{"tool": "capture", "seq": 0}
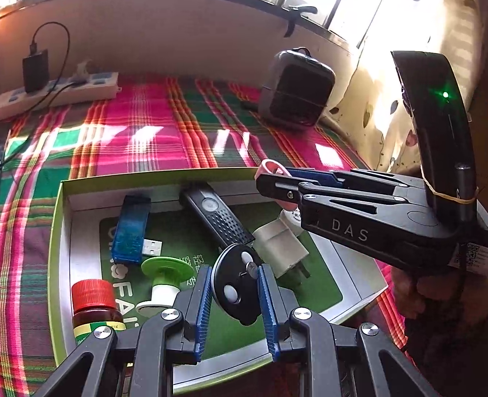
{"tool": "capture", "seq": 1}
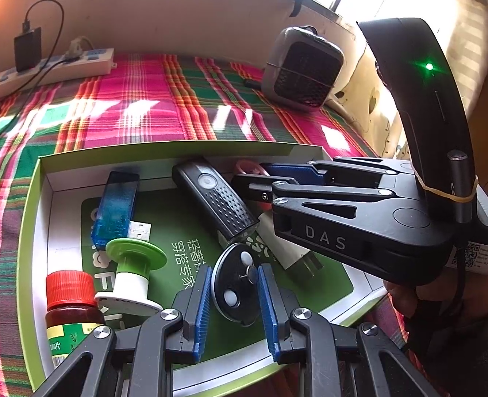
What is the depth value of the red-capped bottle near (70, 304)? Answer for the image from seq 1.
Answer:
6.7 centimeters.
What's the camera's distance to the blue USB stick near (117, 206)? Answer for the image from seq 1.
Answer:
12.0 centimeters.
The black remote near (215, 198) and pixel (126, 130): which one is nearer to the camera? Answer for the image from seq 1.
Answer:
The black remote near (215, 198).
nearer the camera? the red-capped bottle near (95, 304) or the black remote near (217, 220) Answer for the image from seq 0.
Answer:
The red-capped bottle.
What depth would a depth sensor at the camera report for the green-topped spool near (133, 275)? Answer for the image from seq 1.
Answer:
9.1 centimeters.
